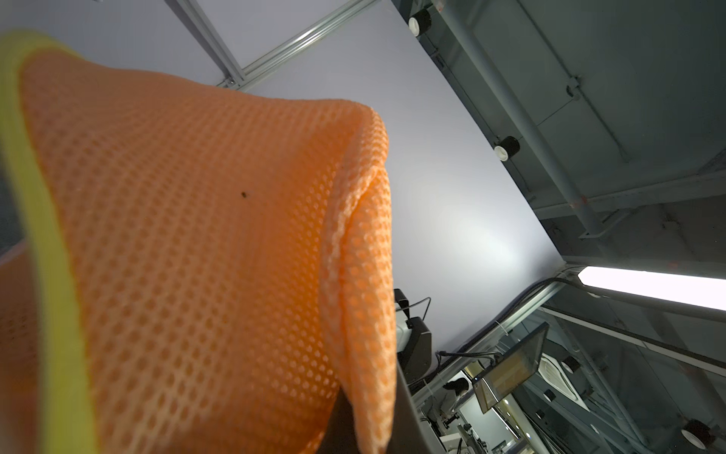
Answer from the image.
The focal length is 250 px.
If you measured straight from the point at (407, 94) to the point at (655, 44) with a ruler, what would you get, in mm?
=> Around 2470 millimetres.
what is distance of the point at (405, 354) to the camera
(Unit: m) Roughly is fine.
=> Around 0.38 metres.
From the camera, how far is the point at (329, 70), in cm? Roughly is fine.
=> Around 80 centimetres.
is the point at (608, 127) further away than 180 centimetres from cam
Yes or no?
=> Yes.
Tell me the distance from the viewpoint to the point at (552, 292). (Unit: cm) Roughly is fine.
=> Around 77 centimetres.
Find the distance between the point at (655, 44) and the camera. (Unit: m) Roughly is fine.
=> Around 1.90 metres.
